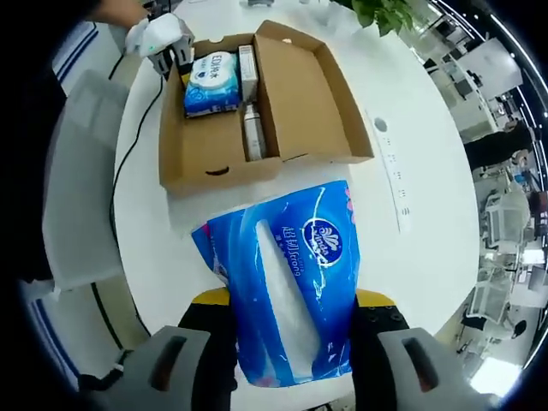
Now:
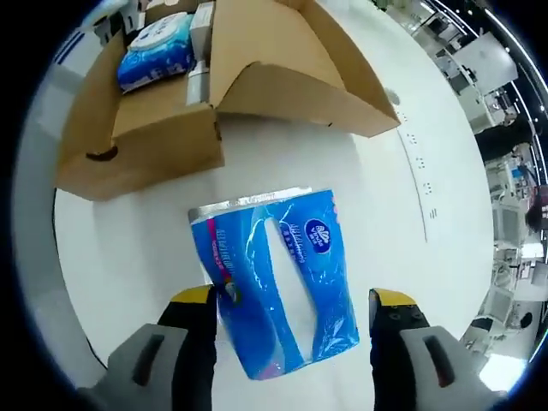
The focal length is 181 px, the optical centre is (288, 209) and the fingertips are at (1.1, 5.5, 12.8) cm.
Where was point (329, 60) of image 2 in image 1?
[334, 106]
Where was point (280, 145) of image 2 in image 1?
[299, 167]
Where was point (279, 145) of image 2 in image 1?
[298, 167]
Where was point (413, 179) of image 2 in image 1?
[390, 188]
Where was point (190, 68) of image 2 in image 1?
[240, 107]
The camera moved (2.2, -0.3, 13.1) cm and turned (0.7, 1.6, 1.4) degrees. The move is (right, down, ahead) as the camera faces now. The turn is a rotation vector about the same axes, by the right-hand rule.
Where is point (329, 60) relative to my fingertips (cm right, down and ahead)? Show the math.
Same point in image 1: (334, 106)
Lens distortion: too large to triangulate
Estimated depth ≈ 15.8 cm
Right of the camera ≈ 4.9 cm
Down from the camera ≈ -17.9 cm
Offset = (right, down, depth) - fingertips = (4.9, -17.9, 15.8) - (1.1, 5.5, 12.8) = (3.8, -23.4, 3.0) cm
Between the fingers? no
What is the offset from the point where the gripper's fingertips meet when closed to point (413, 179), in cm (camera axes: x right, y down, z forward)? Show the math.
Same point in image 1: (390, 188)
Lens distortion: too large to triangulate
Estimated depth ≈ 21.9 cm
Right of the camera ≈ 18.7 cm
Down from the camera ≈ -4.4 cm
Offset = (right, down, depth) - fingertips = (18.7, -4.4, 21.9) - (1.1, 5.5, 12.8) = (17.6, -9.9, 9.1) cm
Between the fingers? no
